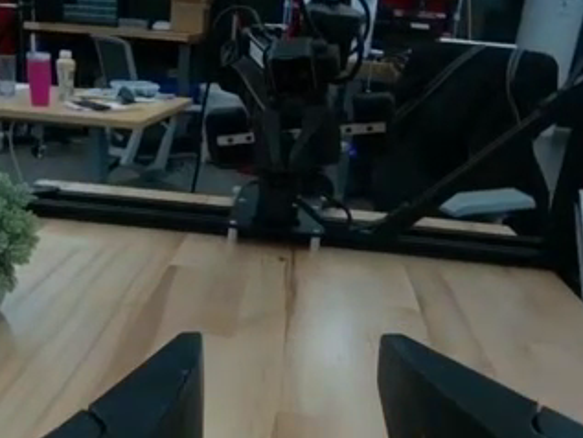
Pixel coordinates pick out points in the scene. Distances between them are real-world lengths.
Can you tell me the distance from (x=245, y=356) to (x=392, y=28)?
3.17 metres

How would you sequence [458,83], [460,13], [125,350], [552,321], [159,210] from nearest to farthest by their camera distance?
[125,350] → [552,321] → [159,210] → [458,83] → [460,13]

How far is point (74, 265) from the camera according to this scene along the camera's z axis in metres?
0.65

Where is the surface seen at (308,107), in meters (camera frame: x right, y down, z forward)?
(0.015, -0.109, 0.602)

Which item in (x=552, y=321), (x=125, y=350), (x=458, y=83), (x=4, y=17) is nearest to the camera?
(x=125, y=350)

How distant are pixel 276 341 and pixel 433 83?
1524 mm

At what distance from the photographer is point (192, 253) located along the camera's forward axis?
2.384 feet

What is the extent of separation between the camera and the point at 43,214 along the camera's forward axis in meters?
0.80

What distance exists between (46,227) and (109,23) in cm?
390.6

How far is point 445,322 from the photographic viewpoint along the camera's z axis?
0.61m

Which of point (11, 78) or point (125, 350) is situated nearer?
point (125, 350)

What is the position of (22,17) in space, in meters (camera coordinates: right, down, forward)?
(-1.924, -1.438, 4.198)

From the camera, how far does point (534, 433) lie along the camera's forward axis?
0.222 ft

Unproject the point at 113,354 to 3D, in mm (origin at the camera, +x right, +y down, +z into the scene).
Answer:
(-150, 114, 484)

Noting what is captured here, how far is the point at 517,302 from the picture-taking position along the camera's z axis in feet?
2.27

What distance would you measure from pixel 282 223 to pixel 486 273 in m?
0.27

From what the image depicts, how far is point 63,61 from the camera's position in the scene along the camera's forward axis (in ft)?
7.17

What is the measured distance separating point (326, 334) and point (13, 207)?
0.997 ft

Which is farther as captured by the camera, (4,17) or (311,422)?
(4,17)

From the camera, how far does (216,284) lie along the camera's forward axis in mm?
647

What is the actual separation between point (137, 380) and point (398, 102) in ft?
6.64

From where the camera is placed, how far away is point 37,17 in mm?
4266

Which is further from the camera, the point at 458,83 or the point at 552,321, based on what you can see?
the point at 458,83
